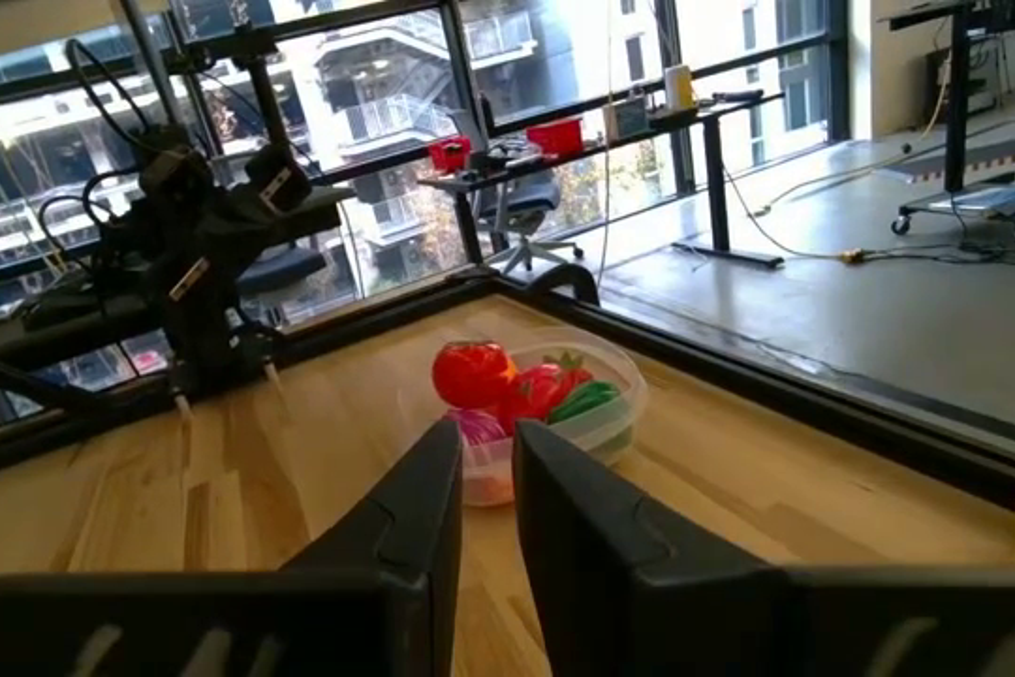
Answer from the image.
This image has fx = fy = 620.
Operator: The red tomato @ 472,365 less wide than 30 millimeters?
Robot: no
